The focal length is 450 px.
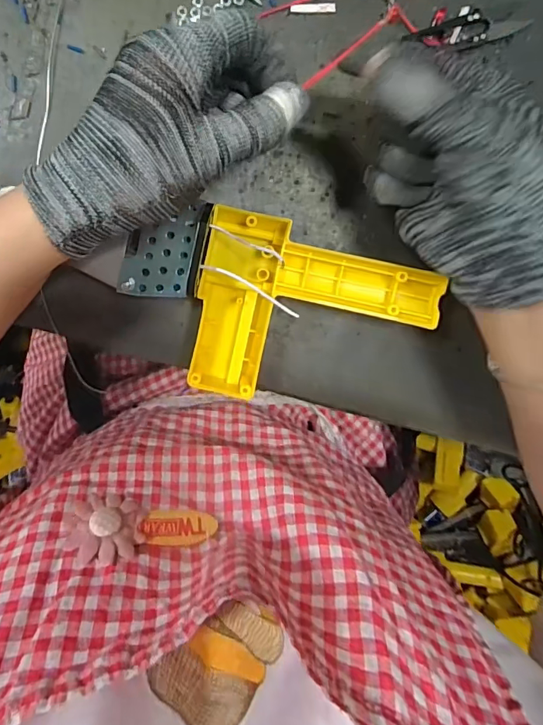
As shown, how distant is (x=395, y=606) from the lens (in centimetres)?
22.6

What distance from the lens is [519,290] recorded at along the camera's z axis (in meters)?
0.233

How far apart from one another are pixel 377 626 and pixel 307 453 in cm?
11.4

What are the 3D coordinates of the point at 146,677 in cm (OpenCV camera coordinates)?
(-5.1, 11.2, 19.6)

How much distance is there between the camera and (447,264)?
0.804 feet

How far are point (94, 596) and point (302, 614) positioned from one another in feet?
0.275

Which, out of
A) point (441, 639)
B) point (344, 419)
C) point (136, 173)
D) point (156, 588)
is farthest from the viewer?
point (344, 419)

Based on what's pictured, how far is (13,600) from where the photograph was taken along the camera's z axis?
7.72 inches

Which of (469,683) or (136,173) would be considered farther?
(469,683)

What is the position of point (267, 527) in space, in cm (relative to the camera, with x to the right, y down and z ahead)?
(-0.6, 7.5, 25.2)

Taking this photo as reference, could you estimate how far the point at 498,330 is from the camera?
263 mm

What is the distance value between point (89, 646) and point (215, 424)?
0.154 meters

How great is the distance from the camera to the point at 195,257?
24.5cm

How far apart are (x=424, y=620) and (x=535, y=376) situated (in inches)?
5.06

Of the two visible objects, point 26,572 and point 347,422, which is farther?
point 347,422

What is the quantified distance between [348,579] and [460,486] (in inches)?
35.24

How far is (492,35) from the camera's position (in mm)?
282

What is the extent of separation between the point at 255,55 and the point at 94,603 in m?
0.244

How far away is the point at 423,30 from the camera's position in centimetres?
27.2

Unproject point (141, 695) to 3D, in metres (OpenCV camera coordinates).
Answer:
(-0.051, 0.115, 0.192)

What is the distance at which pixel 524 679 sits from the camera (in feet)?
0.882

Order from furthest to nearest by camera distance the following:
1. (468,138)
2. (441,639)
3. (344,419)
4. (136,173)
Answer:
(344,419), (441,639), (468,138), (136,173)

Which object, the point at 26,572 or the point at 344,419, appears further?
the point at 344,419
